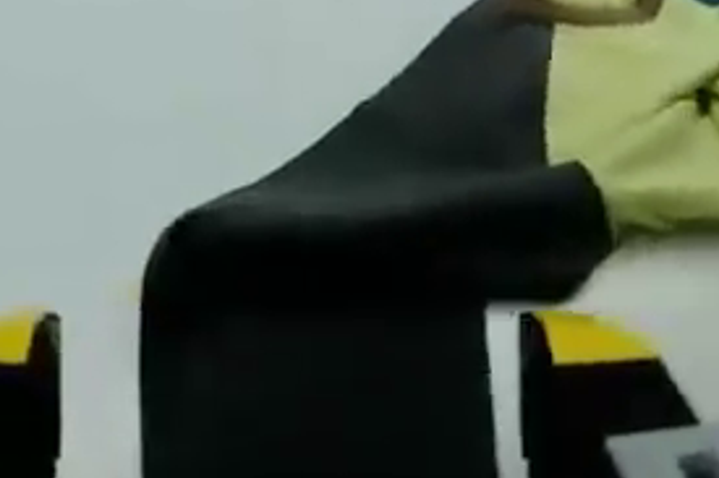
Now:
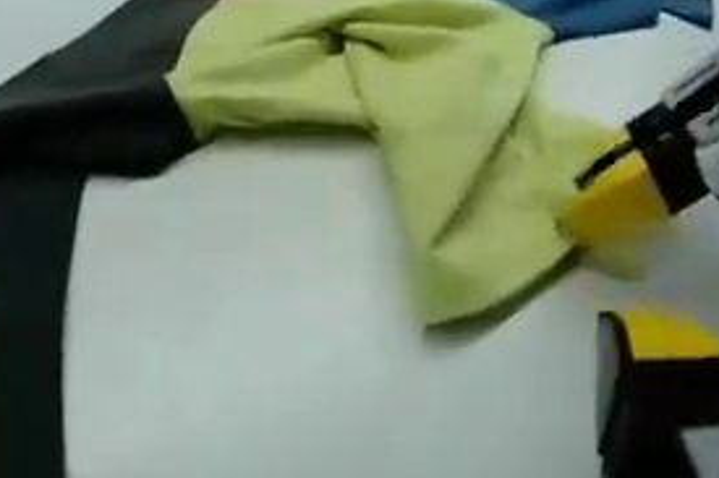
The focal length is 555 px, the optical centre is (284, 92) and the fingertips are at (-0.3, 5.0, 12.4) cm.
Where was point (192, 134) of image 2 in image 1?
[610, 242]
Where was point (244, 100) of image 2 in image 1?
[672, 196]
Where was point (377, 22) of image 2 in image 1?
out of view
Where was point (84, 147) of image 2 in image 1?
[498, 264]
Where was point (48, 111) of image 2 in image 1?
[453, 213]
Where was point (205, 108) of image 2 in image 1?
[628, 207]
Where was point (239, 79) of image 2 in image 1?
[645, 163]
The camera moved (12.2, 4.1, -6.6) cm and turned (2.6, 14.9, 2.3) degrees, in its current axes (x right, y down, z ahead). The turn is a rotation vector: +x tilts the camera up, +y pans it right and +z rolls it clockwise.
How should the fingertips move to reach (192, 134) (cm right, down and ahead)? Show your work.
Same point in image 1: (610, 242)
Lens distortion: too large to triangulate
Depth ≈ 26.6 cm
Right of the camera = (x - centre x) * depth / focal length = (192 - 284) * 26.6 / 555 = -4.4 cm
Down from the camera = (y - centre y) * depth / focal length = (134 - 92) * 26.6 / 555 = 2.0 cm
Offset = (right, down, depth) - fingertips = (-4.4, 2.0, 26.6) - (-0.3, 5.0, 12.4) = (-4.1, -3.0, 14.2) cm
If I closed now, would that point be between the fingertips? no
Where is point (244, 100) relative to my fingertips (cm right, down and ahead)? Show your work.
Same point in image 1: (672, 196)
Lens distortion: too large to triangulate
Depth ≈ 27.1 cm
Right of the camera = (x - centre x) * depth / focal length = (244 - 284) * 27.1 / 555 = -2.0 cm
Down from the camera = (y - centre y) * depth / focal length = (100 - 92) * 27.1 / 555 = 0.4 cm
Offset = (right, down, depth) - fingertips = (-2.0, 0.4, 27.1) - (-0.3, 5.0, 12.4) = (-1.7, -4.6, 14.7) cm
If I closed now, would that point be between the fingertips? no
